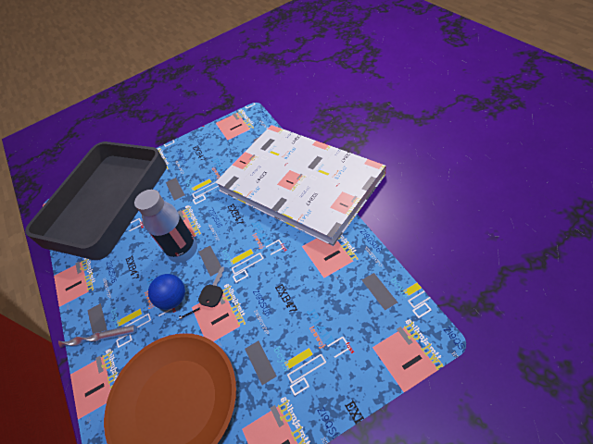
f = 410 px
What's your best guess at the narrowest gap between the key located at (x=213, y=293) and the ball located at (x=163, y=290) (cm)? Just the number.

1.7

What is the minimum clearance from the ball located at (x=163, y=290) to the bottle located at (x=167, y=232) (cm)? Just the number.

3.2

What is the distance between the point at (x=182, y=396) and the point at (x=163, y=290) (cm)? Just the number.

11.7

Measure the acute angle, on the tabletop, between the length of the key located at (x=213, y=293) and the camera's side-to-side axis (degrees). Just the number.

73

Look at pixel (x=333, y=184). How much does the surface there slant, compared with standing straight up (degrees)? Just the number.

90

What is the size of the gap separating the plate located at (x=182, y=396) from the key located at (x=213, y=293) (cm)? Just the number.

4.3

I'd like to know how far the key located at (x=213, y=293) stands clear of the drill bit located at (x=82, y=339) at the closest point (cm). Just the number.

7.9

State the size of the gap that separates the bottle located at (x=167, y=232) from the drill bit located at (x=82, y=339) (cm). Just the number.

9.3

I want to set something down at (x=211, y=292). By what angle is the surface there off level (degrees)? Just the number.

0

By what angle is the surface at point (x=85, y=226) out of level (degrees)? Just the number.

0

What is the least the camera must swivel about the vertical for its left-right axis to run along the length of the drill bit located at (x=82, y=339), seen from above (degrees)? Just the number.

8

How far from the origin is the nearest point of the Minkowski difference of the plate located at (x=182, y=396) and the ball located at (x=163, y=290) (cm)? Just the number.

3.4

